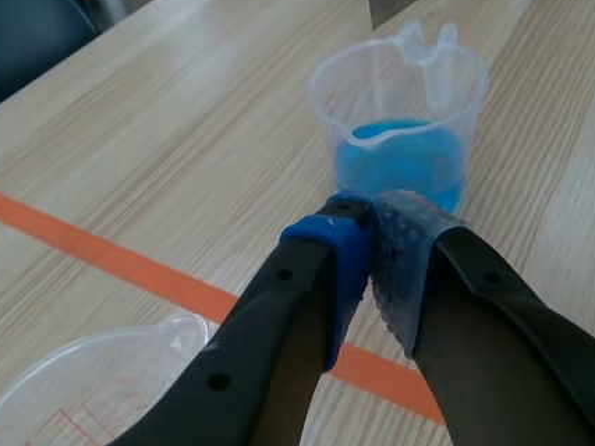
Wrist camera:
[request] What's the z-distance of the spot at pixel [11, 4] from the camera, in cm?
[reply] 58.2cm
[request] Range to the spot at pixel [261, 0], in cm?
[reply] 60.2cm
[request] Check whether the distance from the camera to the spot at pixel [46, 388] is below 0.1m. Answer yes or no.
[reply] no
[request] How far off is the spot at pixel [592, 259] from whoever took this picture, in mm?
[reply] 296mm
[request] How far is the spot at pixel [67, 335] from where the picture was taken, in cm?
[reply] 31.9cm
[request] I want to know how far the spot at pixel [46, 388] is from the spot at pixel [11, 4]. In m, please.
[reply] 0.526m
